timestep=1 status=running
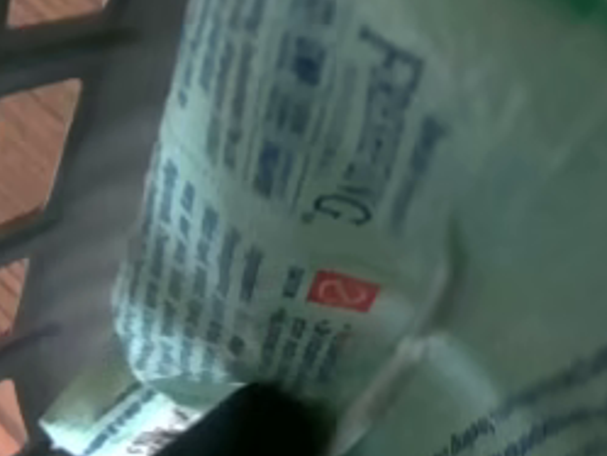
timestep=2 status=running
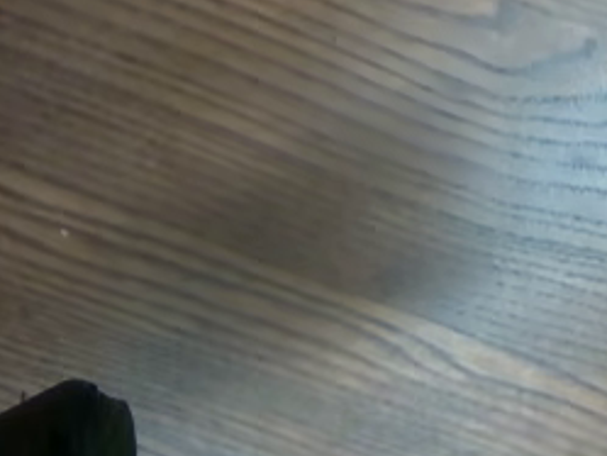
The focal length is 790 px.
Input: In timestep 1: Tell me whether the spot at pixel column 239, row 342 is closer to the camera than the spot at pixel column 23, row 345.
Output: Yes.
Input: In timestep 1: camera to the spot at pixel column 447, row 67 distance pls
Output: 6.9 centimetres.
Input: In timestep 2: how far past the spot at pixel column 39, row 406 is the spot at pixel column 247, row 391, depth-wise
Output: 21.4 centimetres.
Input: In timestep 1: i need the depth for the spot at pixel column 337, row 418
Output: 8.8 centimetres.
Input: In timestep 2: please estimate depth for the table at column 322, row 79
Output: 28.9 centimetres.
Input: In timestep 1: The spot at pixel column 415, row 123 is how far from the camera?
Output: 7.2 centimetres.
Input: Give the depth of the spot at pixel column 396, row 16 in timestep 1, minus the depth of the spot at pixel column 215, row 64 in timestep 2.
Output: -22.3 centimetres.
